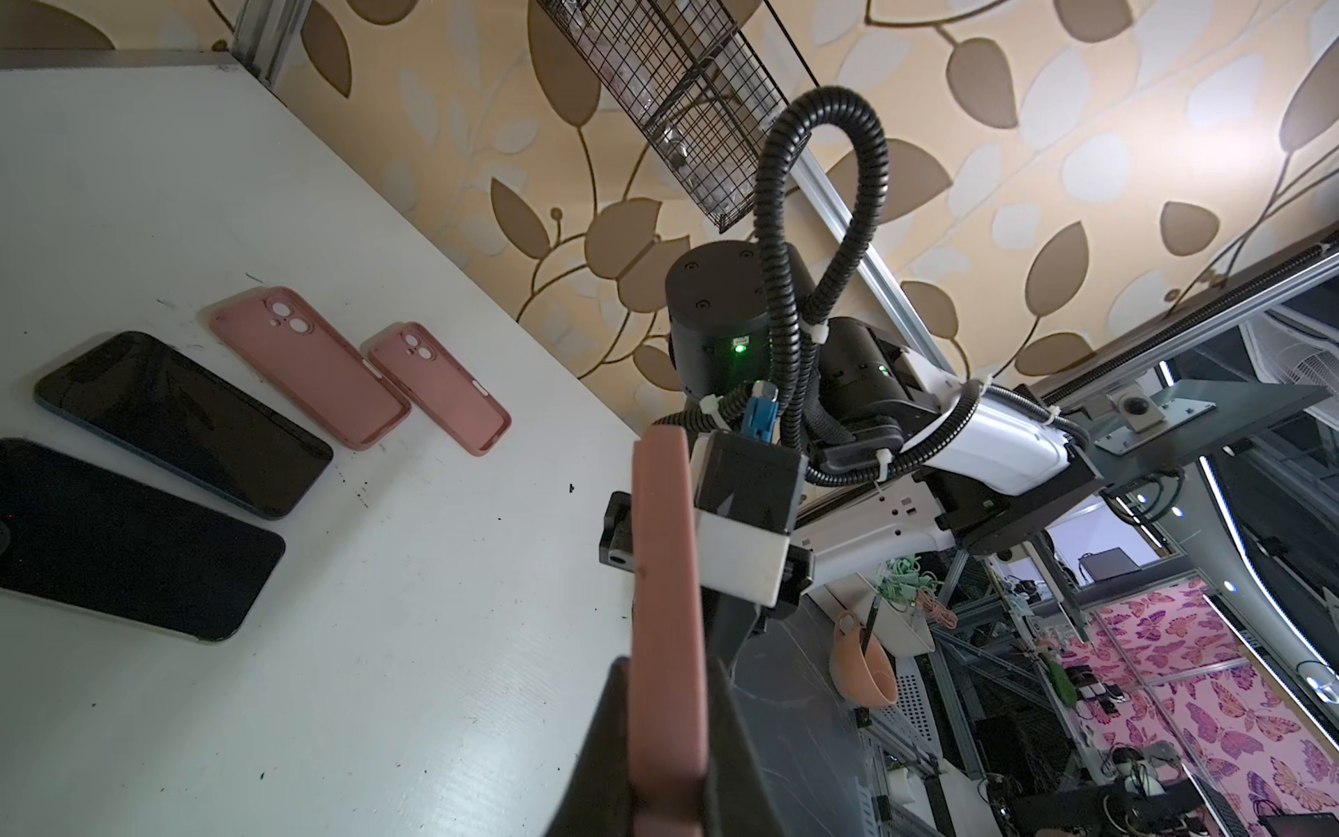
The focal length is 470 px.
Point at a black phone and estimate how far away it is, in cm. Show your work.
Location: (132, 388)
Opposite edges: (162, 465), (209, 371)
Apparent size = √((209 - 162)² + (465 - 371)²) = 105 px
Actual size ≈ 7.2 cm
Depth = focal length × actual size / apparent size = 470 × 7.2 / 105 = 32.2 cm
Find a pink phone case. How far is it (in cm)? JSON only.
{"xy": [309, 361], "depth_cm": 41.4}
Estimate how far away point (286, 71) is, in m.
0.588
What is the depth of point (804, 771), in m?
0.637
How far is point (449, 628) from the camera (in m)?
0.393
